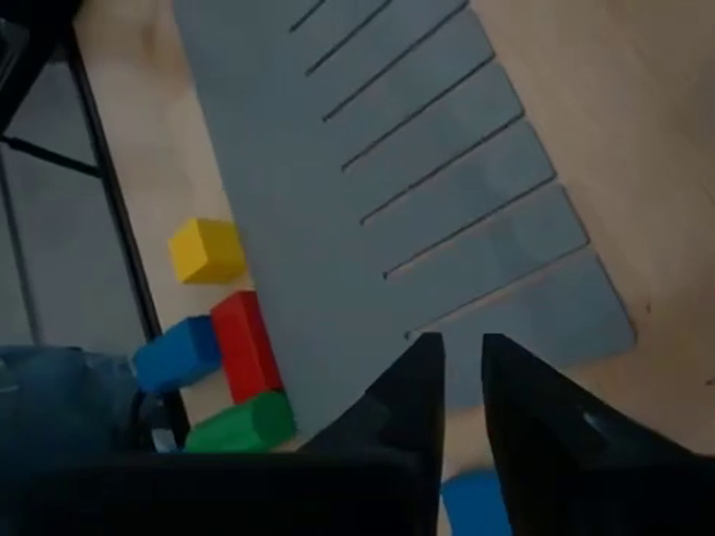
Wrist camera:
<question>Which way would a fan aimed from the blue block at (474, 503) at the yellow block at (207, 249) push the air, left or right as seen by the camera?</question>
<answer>Left.</answer>
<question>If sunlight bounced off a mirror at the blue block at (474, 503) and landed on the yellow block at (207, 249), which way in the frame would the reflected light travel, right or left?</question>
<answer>Left.</answer>
